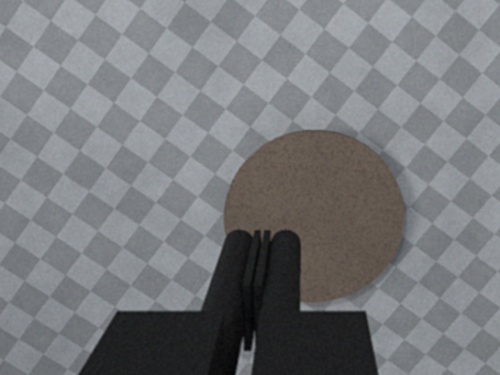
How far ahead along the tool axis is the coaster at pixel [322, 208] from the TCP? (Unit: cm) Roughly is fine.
about 14 centimeters
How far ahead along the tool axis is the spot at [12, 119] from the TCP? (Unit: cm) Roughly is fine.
about 14 centimeters
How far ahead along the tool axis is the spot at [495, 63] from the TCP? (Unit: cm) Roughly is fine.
about 15 centimeters
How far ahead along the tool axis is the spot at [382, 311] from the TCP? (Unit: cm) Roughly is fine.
about 15 centimeters
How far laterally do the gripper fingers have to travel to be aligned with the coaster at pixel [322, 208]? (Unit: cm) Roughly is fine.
right: 2 centimeters
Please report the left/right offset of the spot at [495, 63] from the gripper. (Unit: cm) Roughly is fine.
right: 11 centimeters
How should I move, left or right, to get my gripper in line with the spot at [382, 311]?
right
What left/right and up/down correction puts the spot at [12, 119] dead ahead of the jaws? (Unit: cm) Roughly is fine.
left: 13 centimeters and up: 1 centimeter
